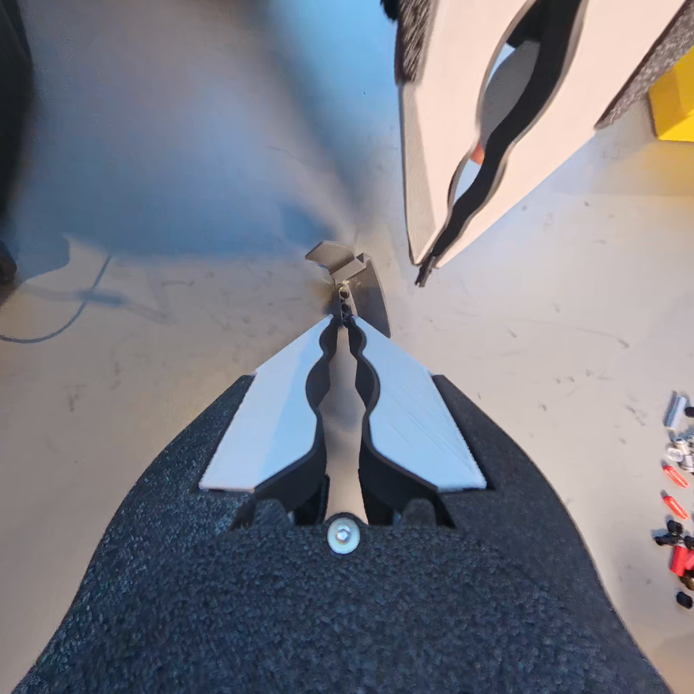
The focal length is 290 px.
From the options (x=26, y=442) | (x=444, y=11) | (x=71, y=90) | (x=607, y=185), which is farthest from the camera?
(x=607, y=185)

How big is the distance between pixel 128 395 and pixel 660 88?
398 millimetres

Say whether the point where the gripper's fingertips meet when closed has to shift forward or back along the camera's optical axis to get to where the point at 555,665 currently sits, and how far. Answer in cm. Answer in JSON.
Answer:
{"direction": "back", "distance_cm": 11.4}

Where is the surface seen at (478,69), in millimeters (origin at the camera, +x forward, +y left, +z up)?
(79, -36, 75)

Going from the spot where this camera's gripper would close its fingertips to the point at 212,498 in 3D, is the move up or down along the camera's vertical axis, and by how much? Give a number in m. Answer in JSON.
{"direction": "down", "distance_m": 0.046}

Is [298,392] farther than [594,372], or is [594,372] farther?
[594,372]

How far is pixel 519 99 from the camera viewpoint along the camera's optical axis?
0.094 m

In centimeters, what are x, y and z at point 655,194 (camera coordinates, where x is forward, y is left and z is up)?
(21.3, -22.5, 11.1)

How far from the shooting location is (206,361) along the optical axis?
14.7cm

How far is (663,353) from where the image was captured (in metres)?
0.197

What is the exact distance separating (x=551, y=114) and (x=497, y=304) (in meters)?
0.108

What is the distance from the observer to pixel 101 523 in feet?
0.428

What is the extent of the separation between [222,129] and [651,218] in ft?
0.965

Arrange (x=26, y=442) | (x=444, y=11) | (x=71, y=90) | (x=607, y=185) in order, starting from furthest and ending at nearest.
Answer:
1. (x=607, y=185)
2. (x=71, y=90)
3. (x=26, y=442)
4. (x=444, y=11)

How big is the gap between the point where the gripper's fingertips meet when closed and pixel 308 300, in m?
0.025

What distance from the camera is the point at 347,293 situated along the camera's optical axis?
0.534 feet

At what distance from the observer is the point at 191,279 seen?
0.150 meters

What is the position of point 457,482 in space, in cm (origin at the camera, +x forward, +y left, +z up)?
(6.4, -2.5, -3.0)

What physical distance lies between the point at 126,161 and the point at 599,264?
0.292 metres

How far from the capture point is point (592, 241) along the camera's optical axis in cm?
19.8

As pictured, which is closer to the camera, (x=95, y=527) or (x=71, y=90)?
(x=95, y=527)

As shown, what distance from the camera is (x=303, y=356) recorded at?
0.339 feet

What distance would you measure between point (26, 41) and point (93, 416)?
19.2 centimetres

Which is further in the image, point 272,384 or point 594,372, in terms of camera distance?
point 594,372

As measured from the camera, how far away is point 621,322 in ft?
0.638

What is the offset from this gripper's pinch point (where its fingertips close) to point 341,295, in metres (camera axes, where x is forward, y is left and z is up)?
(0.009, 0.003, 0.014)

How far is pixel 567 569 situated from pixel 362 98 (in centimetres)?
23.4
